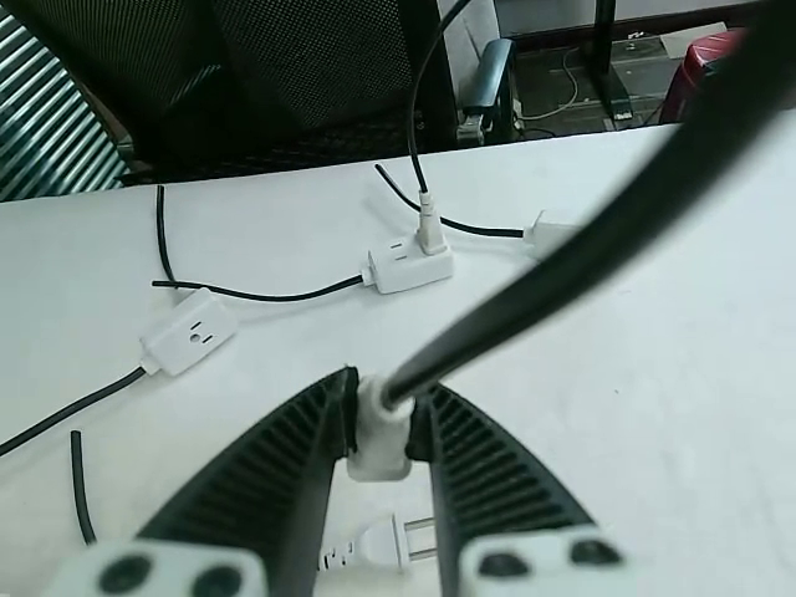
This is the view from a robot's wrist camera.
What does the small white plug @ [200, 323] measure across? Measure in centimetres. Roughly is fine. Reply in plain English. 3 centimetres, roughly.
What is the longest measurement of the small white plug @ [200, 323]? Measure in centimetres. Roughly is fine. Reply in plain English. close to 5 centimetres
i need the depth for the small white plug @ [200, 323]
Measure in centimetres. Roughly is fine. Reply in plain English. Maybe 31 centimetres.
